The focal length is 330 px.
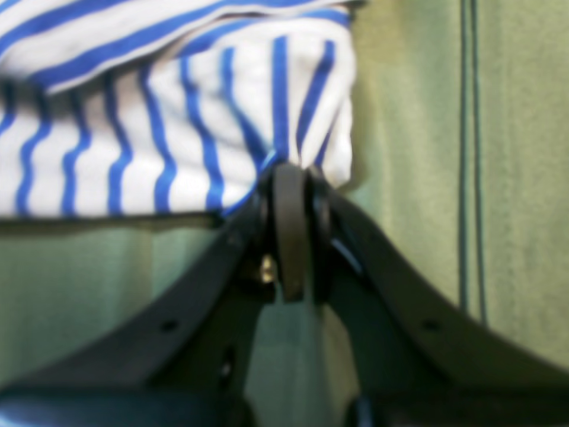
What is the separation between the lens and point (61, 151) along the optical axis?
129 mm

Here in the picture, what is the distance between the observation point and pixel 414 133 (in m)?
0.122

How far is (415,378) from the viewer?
0.179 feet

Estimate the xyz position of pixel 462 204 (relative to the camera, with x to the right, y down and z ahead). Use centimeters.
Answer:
(6.5, -0.3, 11.5)

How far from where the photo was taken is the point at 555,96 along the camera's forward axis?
0.116 m

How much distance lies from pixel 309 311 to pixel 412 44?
113 mm

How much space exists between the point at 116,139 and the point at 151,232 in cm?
3.7

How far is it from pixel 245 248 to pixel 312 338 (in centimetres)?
5.4

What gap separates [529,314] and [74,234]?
0.173 m

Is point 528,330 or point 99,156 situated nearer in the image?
point 528,330

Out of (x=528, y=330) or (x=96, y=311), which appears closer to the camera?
(x=528, y=330)

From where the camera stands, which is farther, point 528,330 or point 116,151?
point 116,151

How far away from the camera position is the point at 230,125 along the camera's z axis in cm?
11.8

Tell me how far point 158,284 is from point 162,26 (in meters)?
0.098

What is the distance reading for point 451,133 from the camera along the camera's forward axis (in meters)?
0.120

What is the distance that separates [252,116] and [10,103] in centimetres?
10.0

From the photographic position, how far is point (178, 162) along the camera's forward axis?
12.2 cm

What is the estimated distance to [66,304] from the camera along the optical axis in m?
0.135

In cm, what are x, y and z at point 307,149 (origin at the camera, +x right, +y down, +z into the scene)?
(0.8, -2.2, 11.1)

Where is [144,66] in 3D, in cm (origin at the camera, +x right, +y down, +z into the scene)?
(-5.3, -5.6, 12.6)

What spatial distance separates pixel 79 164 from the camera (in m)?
0.127
